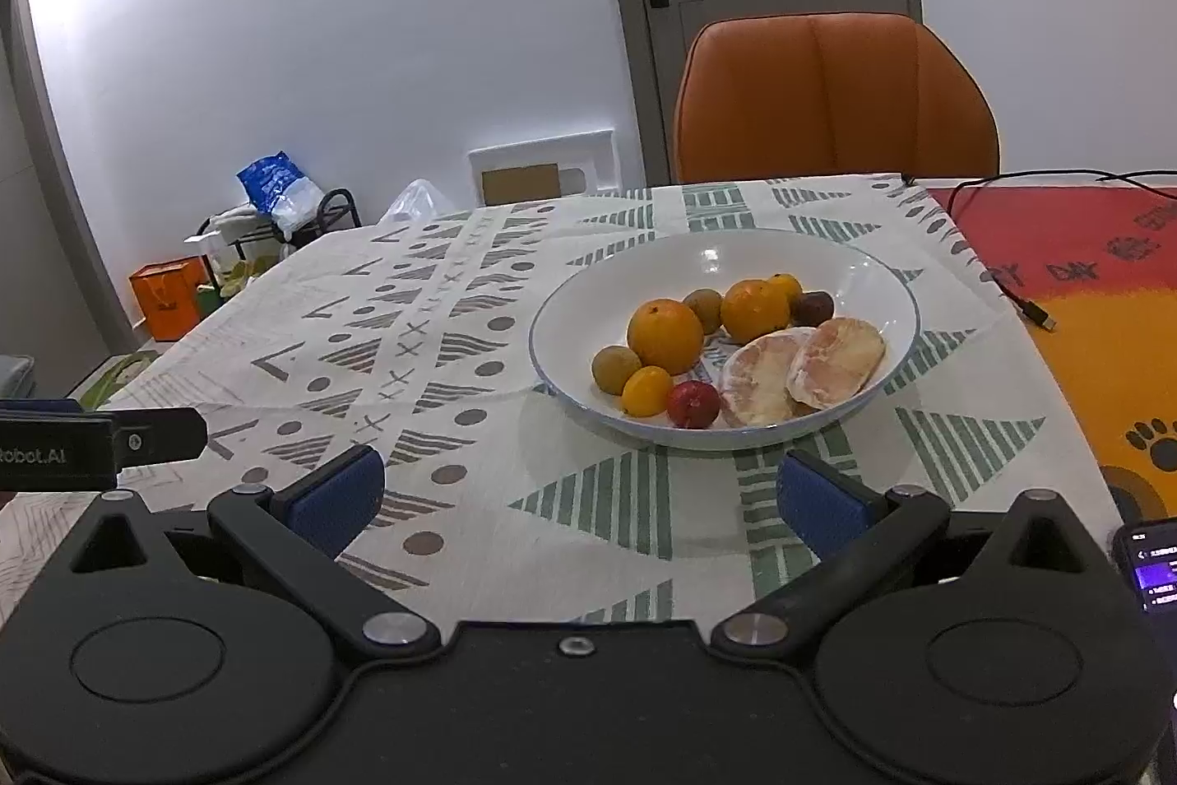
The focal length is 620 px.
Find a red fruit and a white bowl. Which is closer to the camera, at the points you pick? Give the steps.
Red fruit: pixel (693, 404), depth ≈ 27.6 cm
White bowl: pixel (873, 272), depth ≈ 32.7 cm
Compare the depths: 27.6 < 32.7
Answer: red fruit
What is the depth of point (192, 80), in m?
1.897
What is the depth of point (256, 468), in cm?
32.1
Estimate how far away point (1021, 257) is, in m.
0.387
